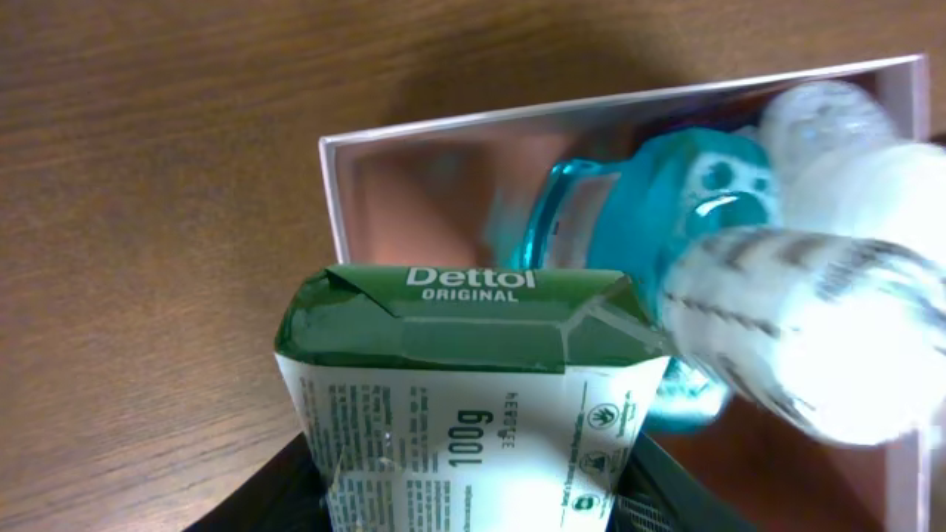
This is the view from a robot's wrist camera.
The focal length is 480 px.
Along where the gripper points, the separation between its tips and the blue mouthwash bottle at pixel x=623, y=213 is 45 millimetres.
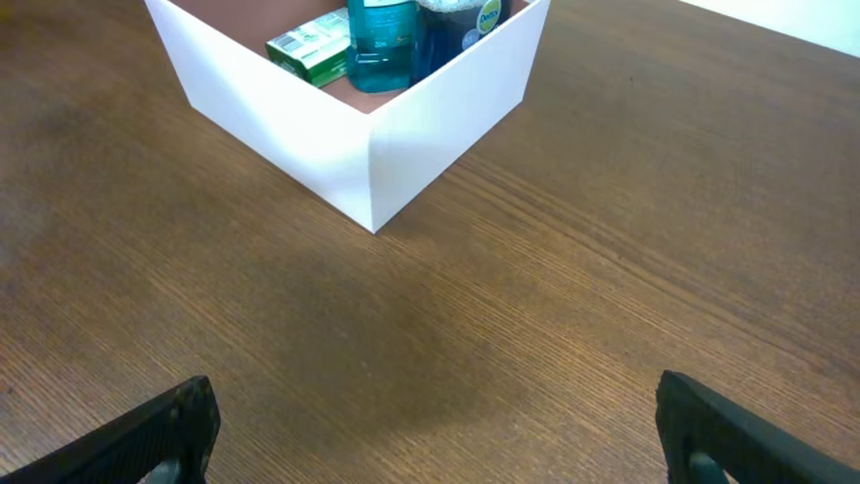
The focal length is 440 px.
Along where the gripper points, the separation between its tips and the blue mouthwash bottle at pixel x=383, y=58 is 298 millimetres.
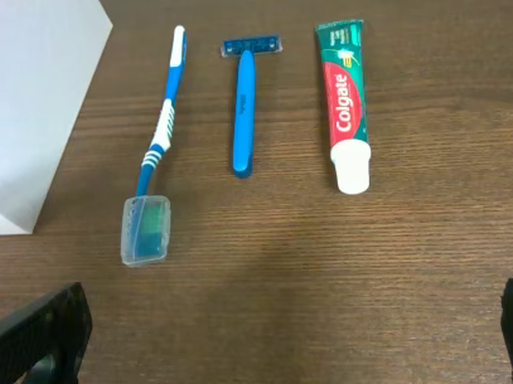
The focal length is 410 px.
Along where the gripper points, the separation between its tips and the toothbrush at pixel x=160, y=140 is 159 millimetres.
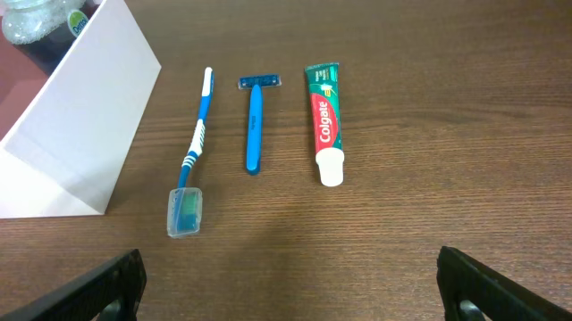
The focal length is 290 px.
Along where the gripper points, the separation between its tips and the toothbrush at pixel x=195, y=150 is 157 millimetres.
